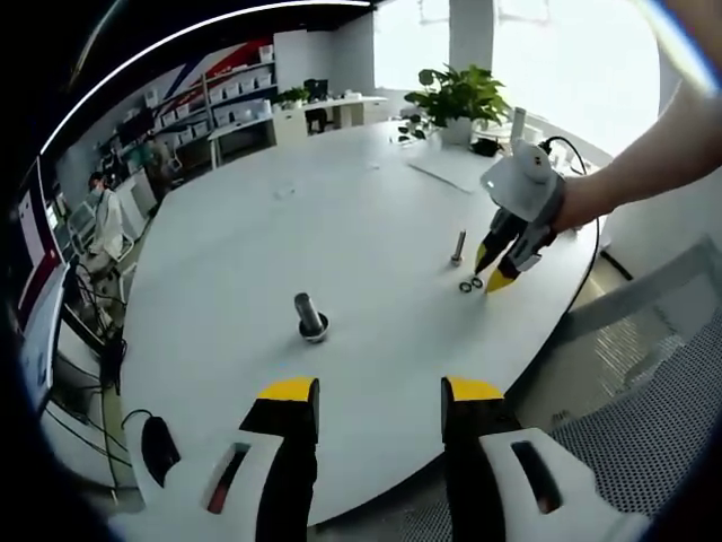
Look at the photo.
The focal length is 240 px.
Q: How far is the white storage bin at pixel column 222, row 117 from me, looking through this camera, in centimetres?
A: 342.5
